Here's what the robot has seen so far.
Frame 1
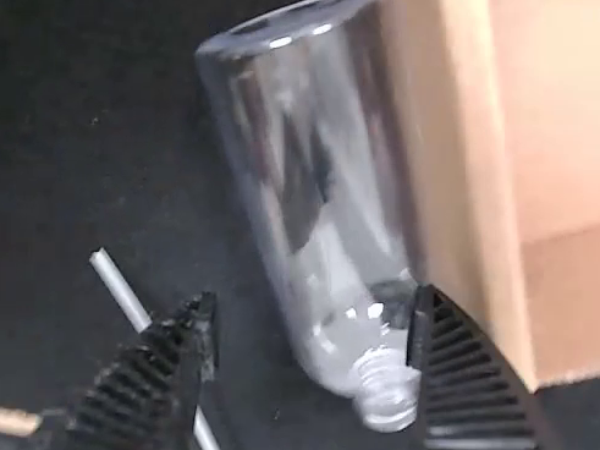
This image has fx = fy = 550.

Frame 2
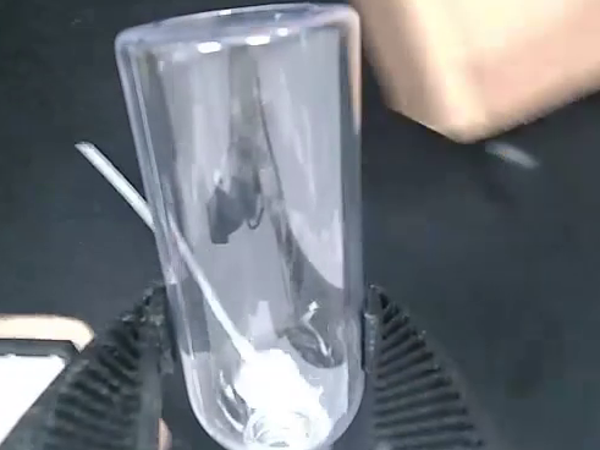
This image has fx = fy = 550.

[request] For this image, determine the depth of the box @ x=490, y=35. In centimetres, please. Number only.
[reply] 19
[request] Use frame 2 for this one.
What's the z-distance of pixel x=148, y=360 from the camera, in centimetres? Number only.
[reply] 13
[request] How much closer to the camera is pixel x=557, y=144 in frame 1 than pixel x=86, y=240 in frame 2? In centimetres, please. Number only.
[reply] 4
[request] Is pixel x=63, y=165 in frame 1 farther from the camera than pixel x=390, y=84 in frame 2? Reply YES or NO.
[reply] NO
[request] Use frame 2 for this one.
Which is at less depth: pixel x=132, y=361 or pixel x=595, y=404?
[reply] pixel x=132, y=361
